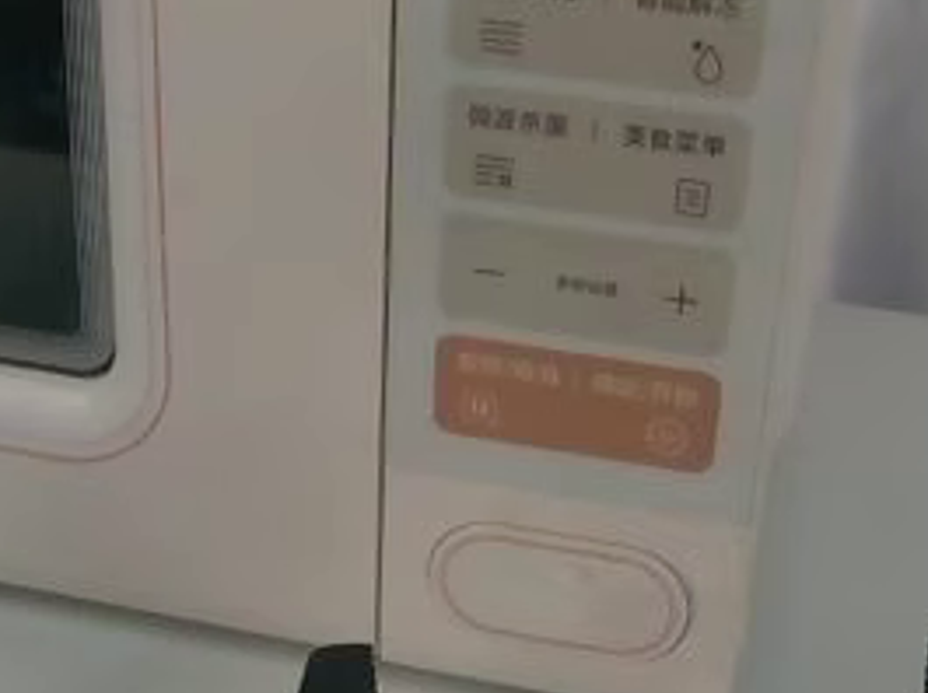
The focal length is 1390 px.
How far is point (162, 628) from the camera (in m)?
0.336
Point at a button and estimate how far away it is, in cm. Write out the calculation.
Pixel: (569, 593)
Edges: (433, 565), (687, 616)
Apparent size = sqrt((687 - 433)^2 + (616 - 565)^2) = 259 px
Actual size: about 5.6 cm
Distance from the camera = focal length * actual size / apparent size = 1390 * 5.6 / 259 = 30.1 cm
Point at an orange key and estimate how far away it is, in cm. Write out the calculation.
Pixel: (583, 411)
Edges: (435, 379), (715, 426)
Apparent size = sqrt((715 - 435)^2 + (426 - 379)^2) = 284 px
Actual size: about 5.7 cm
Distance from the camera = focal length * actual size / apparent size = 1390 * 5.7 / 284 = 27.9 cm
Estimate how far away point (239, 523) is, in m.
0.305
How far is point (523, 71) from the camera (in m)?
0.255
